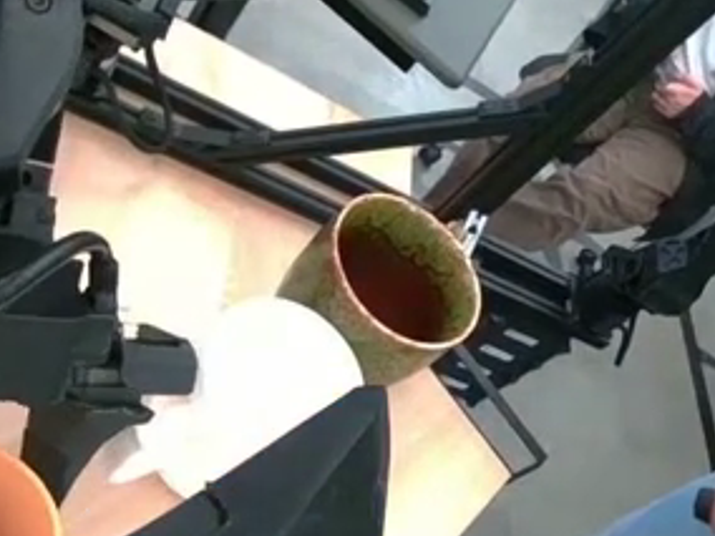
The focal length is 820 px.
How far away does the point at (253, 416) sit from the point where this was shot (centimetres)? 38.8 centimetres
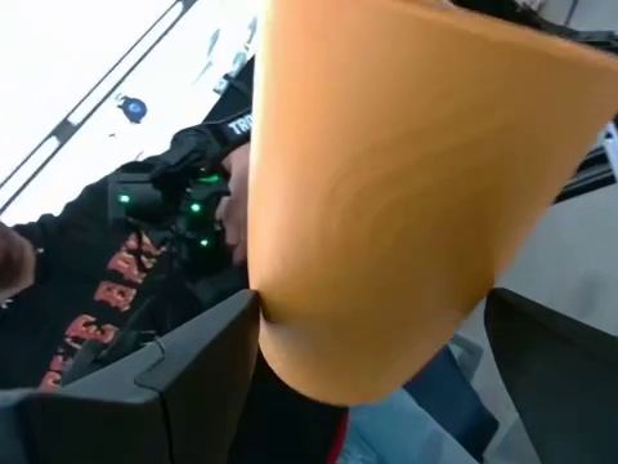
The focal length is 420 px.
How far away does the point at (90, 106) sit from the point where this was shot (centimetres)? 240.2 centimetres
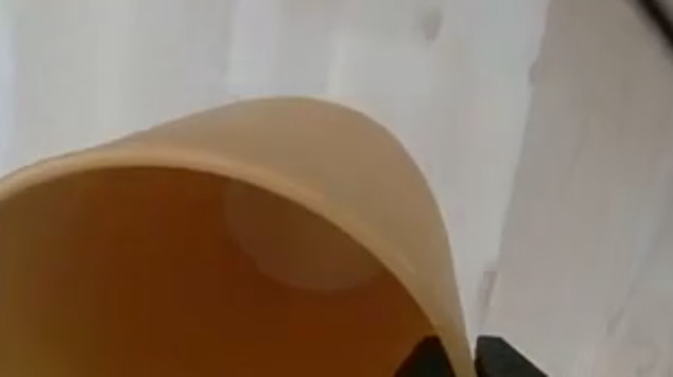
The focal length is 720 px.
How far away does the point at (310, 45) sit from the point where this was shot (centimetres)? 33.9 centimetres
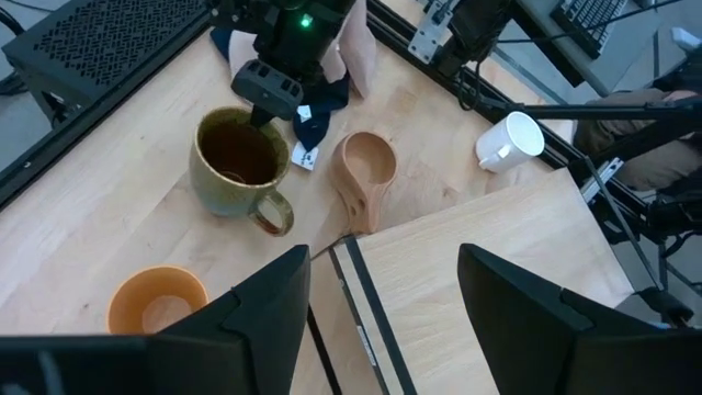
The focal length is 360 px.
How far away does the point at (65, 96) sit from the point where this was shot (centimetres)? 71.9 centimetres
